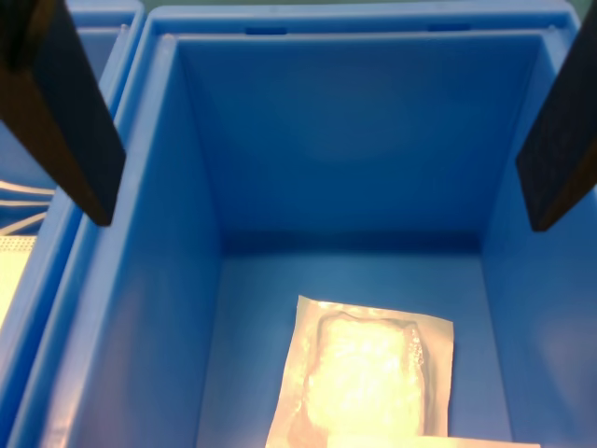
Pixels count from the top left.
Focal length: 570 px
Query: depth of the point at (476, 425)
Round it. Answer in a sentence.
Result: The point at (476, 425) sits 23 cm from the camera.
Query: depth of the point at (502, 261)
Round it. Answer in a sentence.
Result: The point at (502, 261) sits 25 cm from the camera.
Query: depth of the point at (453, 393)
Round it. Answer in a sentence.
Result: The point at (453, 393) sits 24 cm from the camera.
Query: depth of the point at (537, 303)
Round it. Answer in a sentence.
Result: The point at (537, 303) sits 21 cm from the camera.
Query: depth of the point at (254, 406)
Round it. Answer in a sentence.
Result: The point at (254, 406) sits 24 cm from the camera.
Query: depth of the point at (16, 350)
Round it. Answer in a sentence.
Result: The point at (16, 350) sits 13 cm from the camera.
